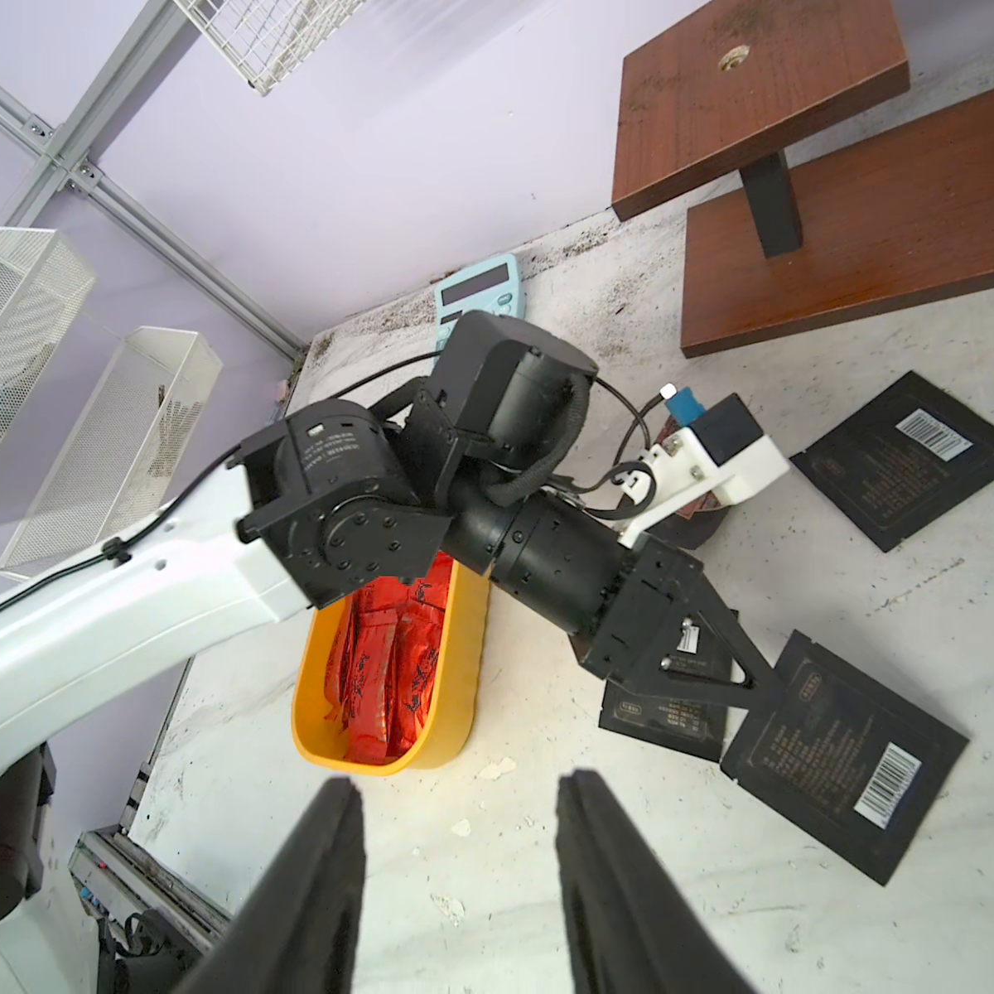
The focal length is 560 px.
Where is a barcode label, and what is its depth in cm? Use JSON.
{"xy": [898, 764], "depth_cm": 28.2}
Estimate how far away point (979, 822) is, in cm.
25.9
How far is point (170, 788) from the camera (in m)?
0.654
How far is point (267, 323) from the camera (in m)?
0.951
